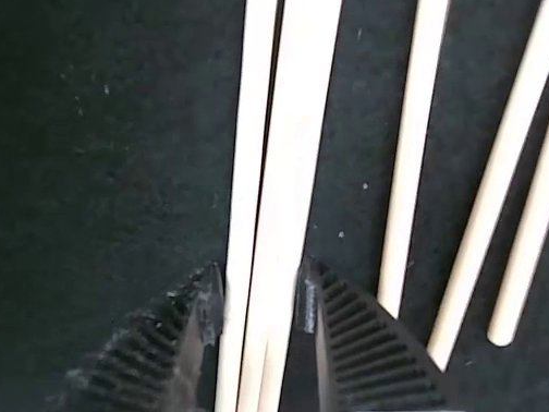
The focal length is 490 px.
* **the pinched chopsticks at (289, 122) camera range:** 11.5 centimeters
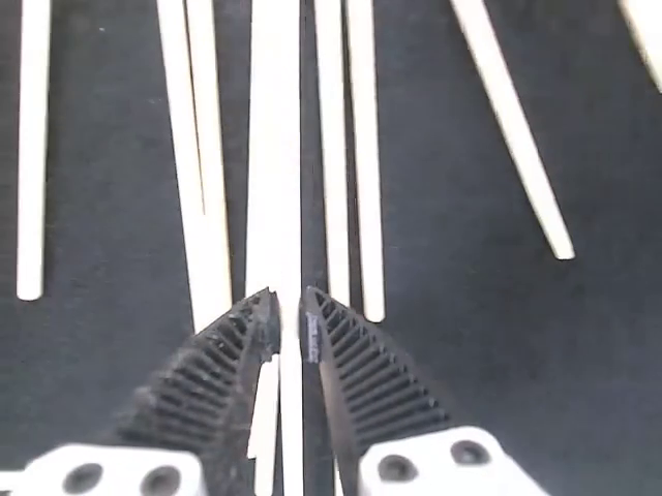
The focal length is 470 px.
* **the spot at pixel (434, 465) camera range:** 7.4 centimeters
